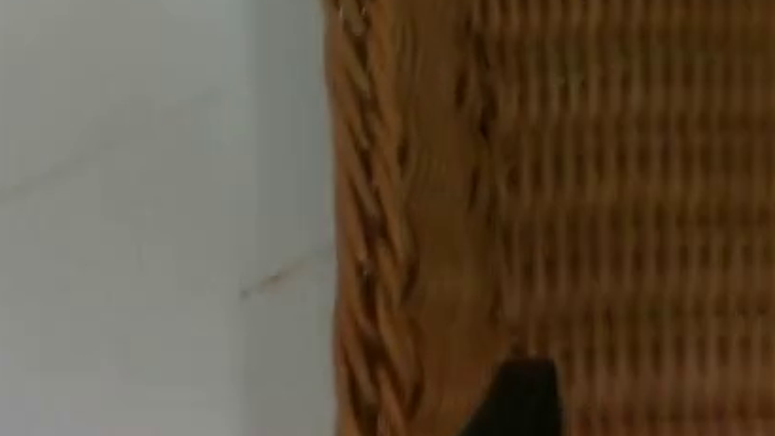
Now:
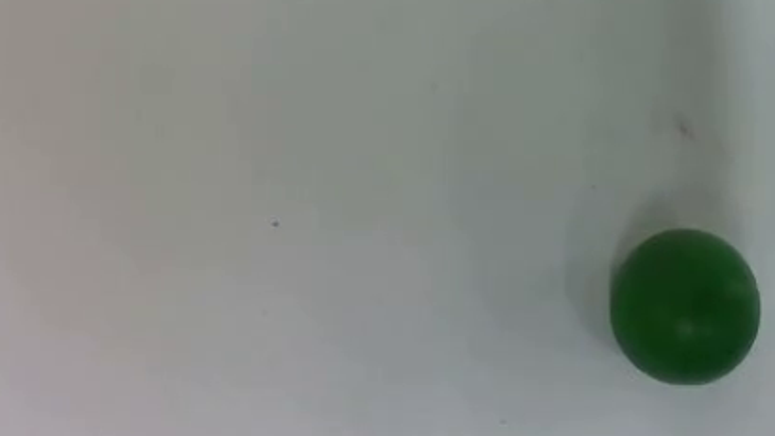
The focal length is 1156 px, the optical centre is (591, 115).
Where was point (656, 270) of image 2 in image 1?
out of view
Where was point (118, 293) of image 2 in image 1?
out of view
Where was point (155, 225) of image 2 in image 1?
out of view
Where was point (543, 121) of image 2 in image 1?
out of view
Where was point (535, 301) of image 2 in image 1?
out of view
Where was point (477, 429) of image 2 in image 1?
out of view
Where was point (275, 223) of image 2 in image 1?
out of view
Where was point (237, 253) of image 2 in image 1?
out of view
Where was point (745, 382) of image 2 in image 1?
out of view
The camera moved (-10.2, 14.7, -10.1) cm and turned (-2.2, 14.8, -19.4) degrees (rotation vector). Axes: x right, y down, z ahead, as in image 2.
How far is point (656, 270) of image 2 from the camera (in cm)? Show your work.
Match in image 1: out of view, so can't triangulate
Depth ~ 32.8 cm
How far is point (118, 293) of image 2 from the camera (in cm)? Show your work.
Match in image 1: out of view, so can't triangulate
Depth ~ 28.8 cm
